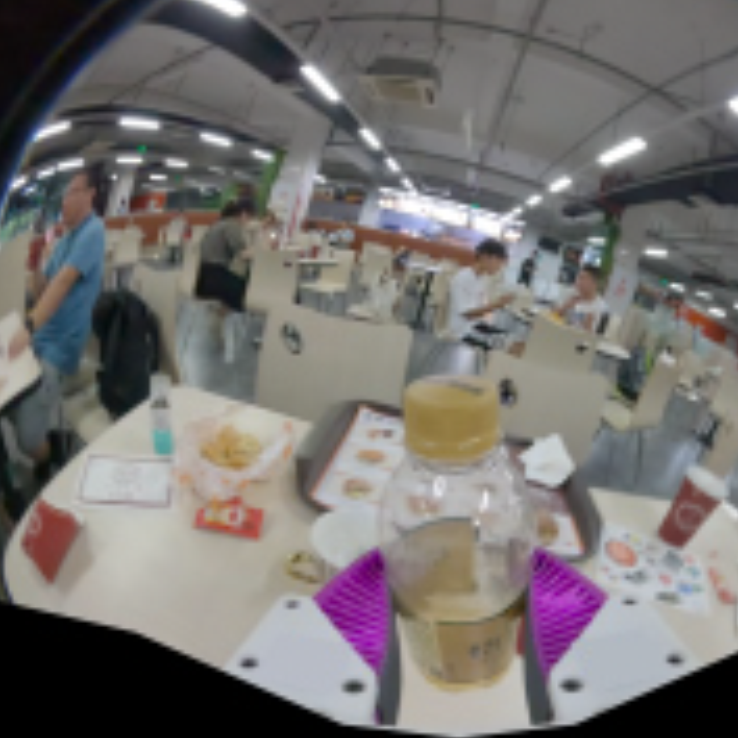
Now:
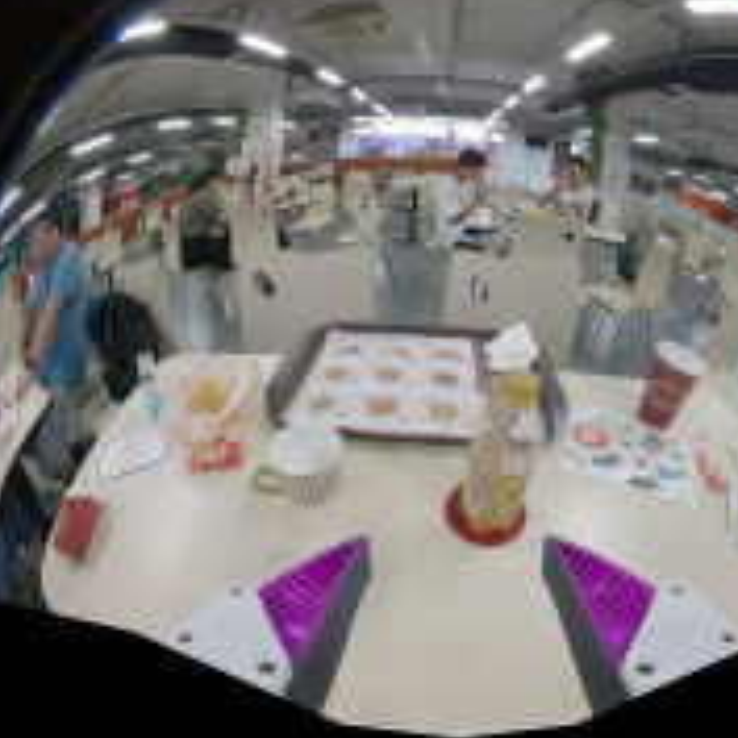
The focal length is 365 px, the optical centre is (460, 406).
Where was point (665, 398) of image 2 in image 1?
[689, 519]
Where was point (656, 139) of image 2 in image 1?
[665, 252]
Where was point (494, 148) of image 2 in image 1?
[507, 245]
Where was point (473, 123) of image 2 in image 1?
[492, 216]
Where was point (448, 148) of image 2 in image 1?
[463, 238]
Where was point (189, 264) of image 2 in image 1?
[201, 292]
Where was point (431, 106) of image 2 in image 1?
[456, 191]
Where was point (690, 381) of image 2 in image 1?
[714, 504]
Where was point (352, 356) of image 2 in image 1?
[386, 441]
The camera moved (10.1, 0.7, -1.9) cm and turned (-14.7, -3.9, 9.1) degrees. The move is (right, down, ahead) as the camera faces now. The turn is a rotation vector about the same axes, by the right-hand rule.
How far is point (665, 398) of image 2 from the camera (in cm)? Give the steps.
Same point in image 1: (689, 519)
Lens distortion: too large to triangulate
Depth ≈ 49.7 cm
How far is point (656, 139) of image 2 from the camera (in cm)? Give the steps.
Same point in image 1: (665, 252)
Lens distortion: too large to triangulate
Depth ≈ 472.3 cm
